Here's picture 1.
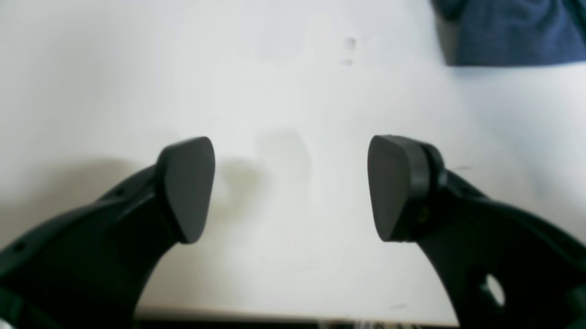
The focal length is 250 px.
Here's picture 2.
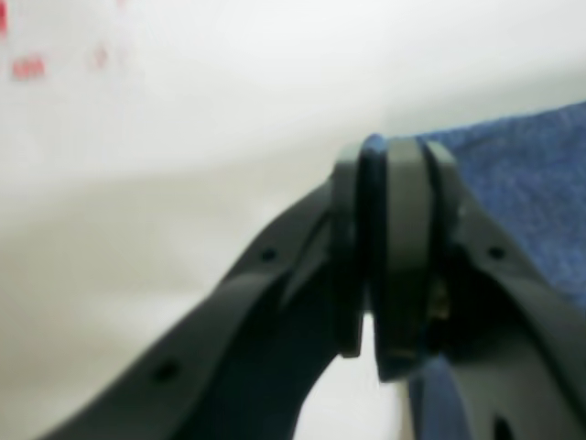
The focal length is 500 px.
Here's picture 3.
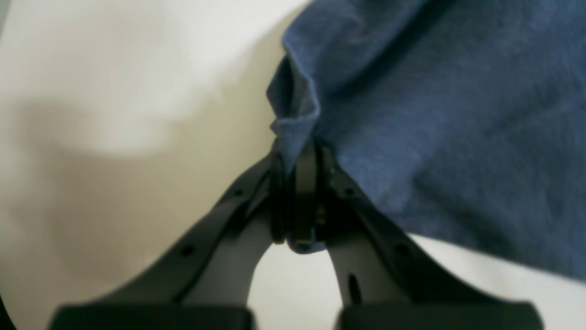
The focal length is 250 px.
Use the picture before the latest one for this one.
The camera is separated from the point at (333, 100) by twenty-three centimetres.
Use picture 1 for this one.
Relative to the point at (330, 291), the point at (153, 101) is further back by three centimetres.
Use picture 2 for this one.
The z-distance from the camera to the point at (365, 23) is twenty-two centimetres.
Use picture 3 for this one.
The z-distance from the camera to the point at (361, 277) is seven centimetres.
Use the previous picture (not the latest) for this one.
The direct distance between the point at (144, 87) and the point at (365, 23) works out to eleven centimetres.
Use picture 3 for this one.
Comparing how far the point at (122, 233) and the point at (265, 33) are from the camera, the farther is the point at (122, 233).
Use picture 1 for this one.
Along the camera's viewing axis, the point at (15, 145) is nineteen centimetres out.
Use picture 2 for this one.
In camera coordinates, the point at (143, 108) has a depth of twenty-six centimetres.
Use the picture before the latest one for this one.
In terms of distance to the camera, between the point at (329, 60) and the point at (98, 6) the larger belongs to the point at (98, 6).
